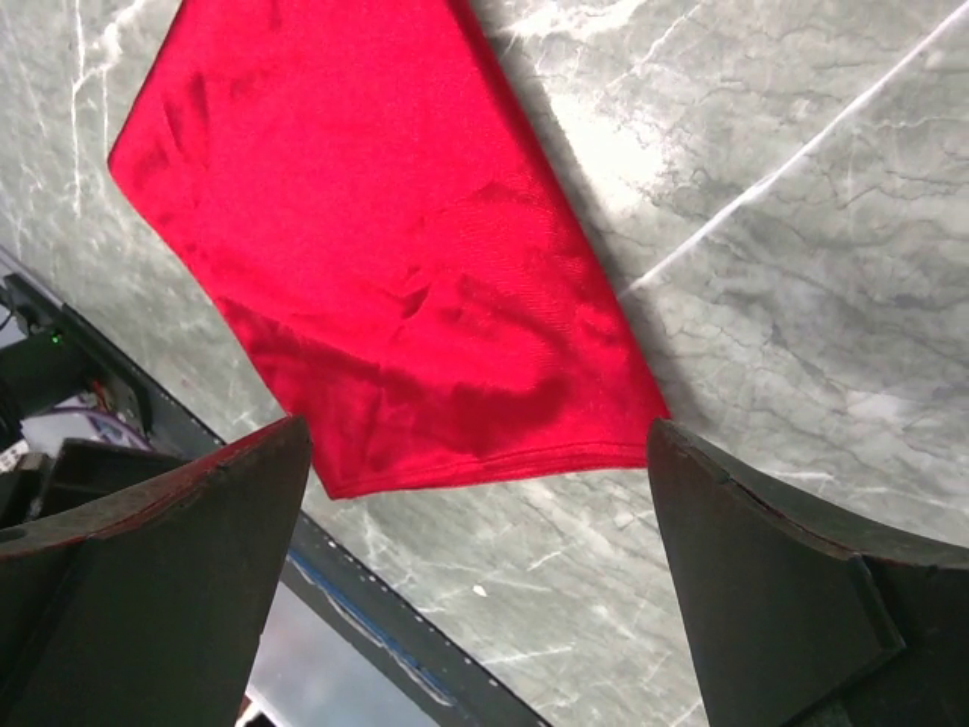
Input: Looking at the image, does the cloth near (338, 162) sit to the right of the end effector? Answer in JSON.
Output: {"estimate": false}
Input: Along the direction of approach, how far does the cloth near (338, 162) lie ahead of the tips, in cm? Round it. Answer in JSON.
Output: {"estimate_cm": 13}
